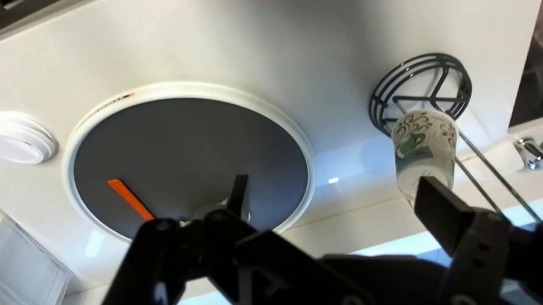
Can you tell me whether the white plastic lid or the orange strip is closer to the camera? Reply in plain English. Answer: Comparing how far the white plastic lid and the orange strip are from the camera, the nearer is the white plastic lid.
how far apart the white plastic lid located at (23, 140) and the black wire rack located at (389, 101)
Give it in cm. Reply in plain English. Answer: The distance separating the white plastic lid located at (23, 140) and the black wire rack located at (389, 101) is roughly 57.2cm.
